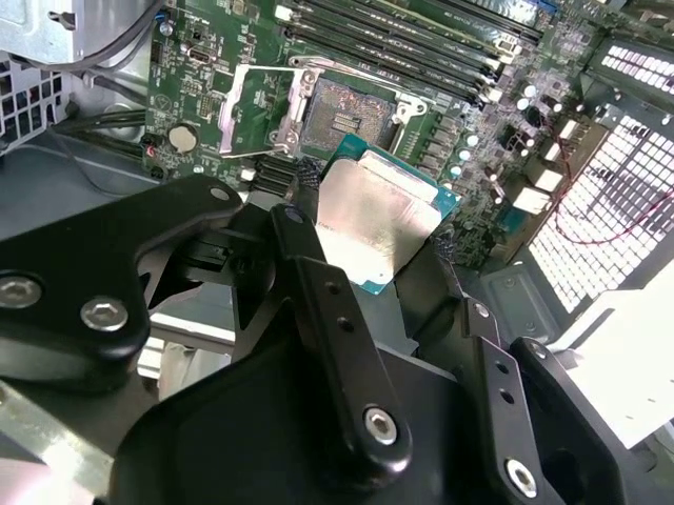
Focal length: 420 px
Camera-to-point at column 74, row 37 range? Tell me briefly.
About 8.2 in.

Camera-to-point at column 206, row 346 range? Tell me briefly.
About 9.1 in.

Camera-to-point at column 609, row 270 range? Tell me briefly.
About 9.6 in.

Camera-to-point at column 328, row 422 range? Tell me briefly.
About 2.5 in.

Camera-to-point at column 632, row 86 range? Tell me briefly.
About 9.6 in.

Camera-to-point at column 451, row 279 range? Tell me briefly.
About 5.1 in.

Looking at this photo, what's the depth of the point at column 245, row 288? Answer in a sentence.
It's about 4.4 in away.

I'm wondering how far the point at column 328, row 422 is from the point at column 451, row 279. Tell me briefly.
Looks like 3.0 in.

